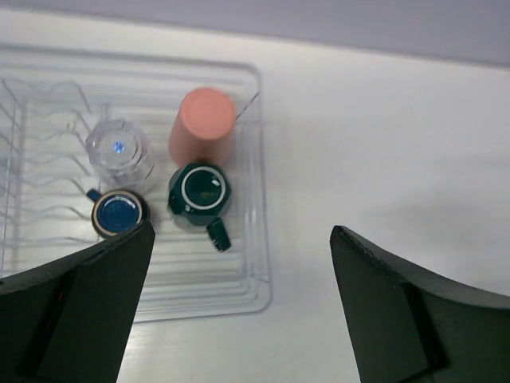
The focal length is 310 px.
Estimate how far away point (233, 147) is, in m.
0.497
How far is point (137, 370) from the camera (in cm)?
42.0
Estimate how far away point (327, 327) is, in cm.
48.8
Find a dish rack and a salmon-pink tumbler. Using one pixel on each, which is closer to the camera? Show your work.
Dish rack: pixel (57, 93), depth ≈ 44.9 cm
Salmon-pink tumbler: pixel (202, 131), depth ≈ 33.3 cm
Compare the depths: 33.3 < 44.9
Closer: salmon-pink tumbler
